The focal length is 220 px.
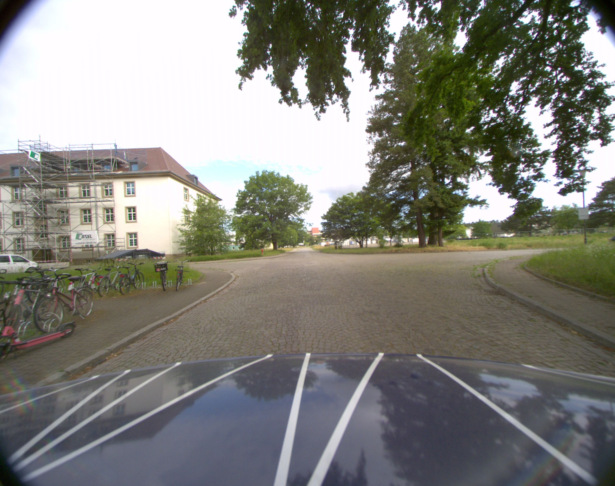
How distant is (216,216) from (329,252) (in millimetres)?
18528

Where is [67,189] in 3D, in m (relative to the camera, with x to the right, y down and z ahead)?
(-32.07, -7.39, 28.65)

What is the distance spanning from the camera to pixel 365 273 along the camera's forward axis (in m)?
11.2

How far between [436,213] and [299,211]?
1179 inches

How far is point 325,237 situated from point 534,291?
38.6 metres

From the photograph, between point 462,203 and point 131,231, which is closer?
point 462,203

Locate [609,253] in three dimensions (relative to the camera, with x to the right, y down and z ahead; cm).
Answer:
(1421, 39, 1020)

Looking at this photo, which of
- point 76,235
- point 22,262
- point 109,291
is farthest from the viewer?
point 76,235

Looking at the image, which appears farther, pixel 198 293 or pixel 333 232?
pixel 333 232

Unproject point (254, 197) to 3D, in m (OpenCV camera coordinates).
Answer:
(-10.49, -9.32, 41.90)

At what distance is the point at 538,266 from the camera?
9218mm

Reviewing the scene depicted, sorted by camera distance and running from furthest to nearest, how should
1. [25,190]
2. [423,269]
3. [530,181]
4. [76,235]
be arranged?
[25,190]
[76,235]
[423,269]
[530,181]

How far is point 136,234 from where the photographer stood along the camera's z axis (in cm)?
3251

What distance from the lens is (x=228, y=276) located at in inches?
512

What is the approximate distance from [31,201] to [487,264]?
4767 cm

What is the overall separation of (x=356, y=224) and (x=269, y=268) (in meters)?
30.2

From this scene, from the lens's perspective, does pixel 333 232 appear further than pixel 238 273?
Yes

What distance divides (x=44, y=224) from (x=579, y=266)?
5079 cm

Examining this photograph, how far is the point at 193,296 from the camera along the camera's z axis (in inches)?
307

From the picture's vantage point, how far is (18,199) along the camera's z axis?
2931 centimetres

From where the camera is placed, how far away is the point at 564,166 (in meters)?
7.84

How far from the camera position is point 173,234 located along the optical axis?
97.4 feet

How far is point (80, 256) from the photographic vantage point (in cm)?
2912
